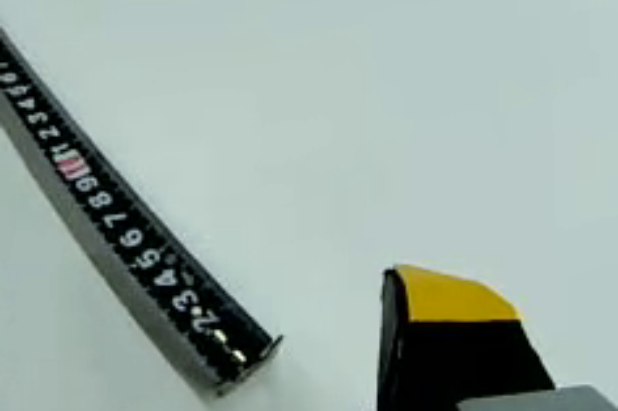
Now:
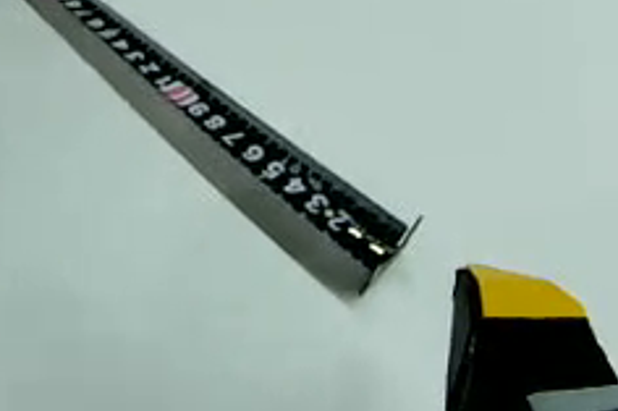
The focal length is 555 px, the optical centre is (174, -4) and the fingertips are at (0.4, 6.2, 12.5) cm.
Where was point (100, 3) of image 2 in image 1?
[18, 55]
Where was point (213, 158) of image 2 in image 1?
[93, 239]
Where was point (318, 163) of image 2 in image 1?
[192, 257]
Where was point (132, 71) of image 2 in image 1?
[30, 136]
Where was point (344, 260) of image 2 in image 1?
[200, 365]
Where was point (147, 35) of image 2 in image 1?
[54, 94]
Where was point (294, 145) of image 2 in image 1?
[172, 233]
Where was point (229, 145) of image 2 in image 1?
[108, 227]
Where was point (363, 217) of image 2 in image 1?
[230, 322]
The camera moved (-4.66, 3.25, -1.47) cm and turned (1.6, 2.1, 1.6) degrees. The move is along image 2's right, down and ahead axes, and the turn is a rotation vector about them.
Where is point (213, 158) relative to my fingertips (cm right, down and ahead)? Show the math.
Match in image 1: (93, 239)
Lens distortion: noticeable, but triangulation still works here
Corrected for the turn = (93, 239) rotated by (-1.6, -2.1, -1.6) degrees = (78, 262)
Disparity in x = 78 - 213 = -135 px
Pixels from centre = 78 - 174 = -96 px
Depth = (focal length · move right - pixels from centre · move ahead) / disparity = (555 · (-4.66) - (-96) · (-1.47)) / (-135) = (-2586.3 - 141.12) / (-135) = -2727.42 / (-135) = 20.2 cm
Right of the camera ≈ 1.4 cm
Down from the camera ≈ 6.1 cm
Offset = (right, down, depth) - fingertips = (1.4, 6.1, 20.2) - (0.4, 6.2, 12.5) = (1.0, -0.1, 7.7) cm
Between the fingers? no
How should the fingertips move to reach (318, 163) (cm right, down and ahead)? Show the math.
Match in image 1: (192, 257)
Lens distortion: noticeable, but triangulation still works here
Corrected for the turn = (192, 257) rotated by (-1.6, -2.1, -1.6) degrees = (179, 276)
Disparity in x = 179 - 318 = -139 px
Pixels from centre = 179 - 174 = 5 px
Depth = (focal length · move right - pixels from centre · move ahead) / disparity = (555 · (-4.66) - 5 · (-1.47)) / (-139) = (-2586.3 - (-7.35)) / (-139) = -2578.95 / (-139) = 18.6 cm
Right of the camera ≈ 5.1 cm
Down from the camera ≈ 5.9 cm
Offset = (right, down, depth) - fingertips = (5.1, 5.9, 18.6) - (0.4, 6.2, 12.5) = (4.7, -0.3, 6.1) cm
Between the fingers? no
